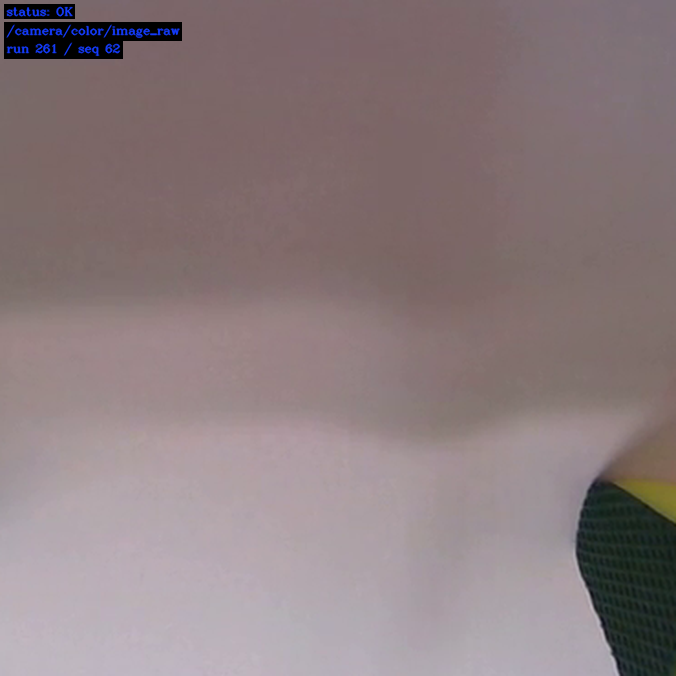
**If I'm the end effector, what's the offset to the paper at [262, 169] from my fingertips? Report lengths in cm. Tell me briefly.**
0.1 cm left, 5.0 cm up and 0.6 cm back, relative to the hand.

